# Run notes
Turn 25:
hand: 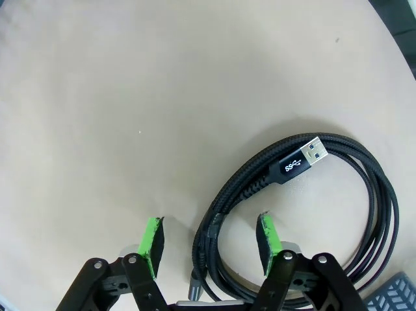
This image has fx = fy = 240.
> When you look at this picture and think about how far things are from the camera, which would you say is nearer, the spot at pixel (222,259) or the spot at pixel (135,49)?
the spot at pixel (135,49)
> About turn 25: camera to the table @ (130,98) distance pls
approximately 136 mm
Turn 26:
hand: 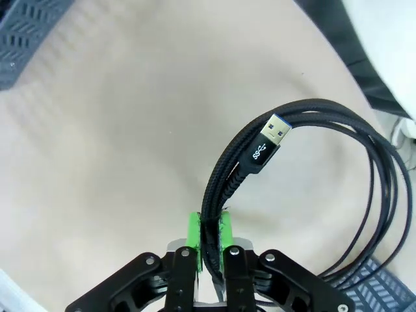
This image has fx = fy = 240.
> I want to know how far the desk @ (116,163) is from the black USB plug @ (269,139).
approximately 167 mm
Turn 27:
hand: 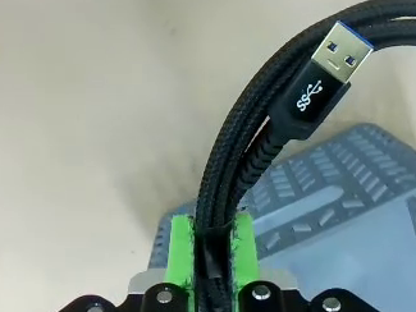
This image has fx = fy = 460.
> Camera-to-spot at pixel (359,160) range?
approximately 294 mm
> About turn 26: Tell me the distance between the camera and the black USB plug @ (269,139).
approximately 112 mm
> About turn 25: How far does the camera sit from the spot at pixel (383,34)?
approximately 113 mm
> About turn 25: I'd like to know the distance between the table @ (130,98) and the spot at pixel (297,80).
approximately 103 mm
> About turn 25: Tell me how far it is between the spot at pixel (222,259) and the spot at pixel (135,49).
approximately 164 mm
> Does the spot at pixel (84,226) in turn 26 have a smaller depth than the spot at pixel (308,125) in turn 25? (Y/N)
N
